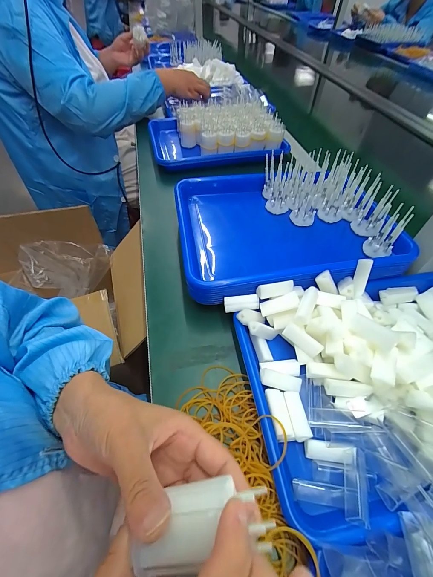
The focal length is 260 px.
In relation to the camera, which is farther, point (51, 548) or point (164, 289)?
point (164, 289)

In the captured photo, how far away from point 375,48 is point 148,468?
2.036m

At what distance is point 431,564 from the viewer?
0.641 ft

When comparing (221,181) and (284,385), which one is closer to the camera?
(284,385)

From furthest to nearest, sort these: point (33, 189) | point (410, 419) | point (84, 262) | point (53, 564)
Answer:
1. point (33, 189)
2. point (84, 262)
3. point (410, 419)
4. point (53, 564)

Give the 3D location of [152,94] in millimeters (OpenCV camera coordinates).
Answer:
(-184, -559, 743)

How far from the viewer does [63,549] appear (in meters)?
0.196

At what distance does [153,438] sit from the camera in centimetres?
17.9

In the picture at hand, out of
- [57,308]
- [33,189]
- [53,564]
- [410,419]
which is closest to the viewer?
[53,564]

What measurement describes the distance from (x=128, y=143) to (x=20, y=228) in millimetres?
561

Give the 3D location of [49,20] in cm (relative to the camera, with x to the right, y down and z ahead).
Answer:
(-44.3, -71.0, 68.1)

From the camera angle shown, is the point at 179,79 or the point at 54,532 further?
the point at 179,79

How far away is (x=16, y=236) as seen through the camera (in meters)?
0.597

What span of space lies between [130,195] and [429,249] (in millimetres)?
943

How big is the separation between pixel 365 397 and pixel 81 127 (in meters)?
0.905

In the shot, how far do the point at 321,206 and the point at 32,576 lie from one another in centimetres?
52.0

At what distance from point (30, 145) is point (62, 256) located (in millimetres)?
486

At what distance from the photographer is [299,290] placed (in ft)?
1.123

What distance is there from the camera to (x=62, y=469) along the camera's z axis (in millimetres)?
206

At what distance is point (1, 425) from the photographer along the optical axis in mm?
172

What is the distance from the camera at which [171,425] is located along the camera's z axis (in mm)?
189

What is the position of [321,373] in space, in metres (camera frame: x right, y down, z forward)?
(0.115, 0.094, 0.282)

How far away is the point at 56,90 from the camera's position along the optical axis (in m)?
0.661
